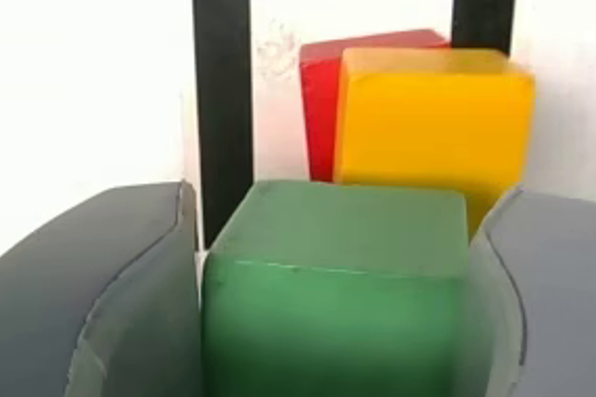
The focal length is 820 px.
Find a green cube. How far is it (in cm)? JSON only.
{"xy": [333, 287], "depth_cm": 11.6}
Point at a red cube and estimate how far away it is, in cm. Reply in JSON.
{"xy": [314, 65], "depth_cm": 21.9}
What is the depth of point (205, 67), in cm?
26.3
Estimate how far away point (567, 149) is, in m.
0.258
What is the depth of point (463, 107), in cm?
17.7
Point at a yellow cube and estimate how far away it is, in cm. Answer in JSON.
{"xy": [431, 118], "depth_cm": 17.9}
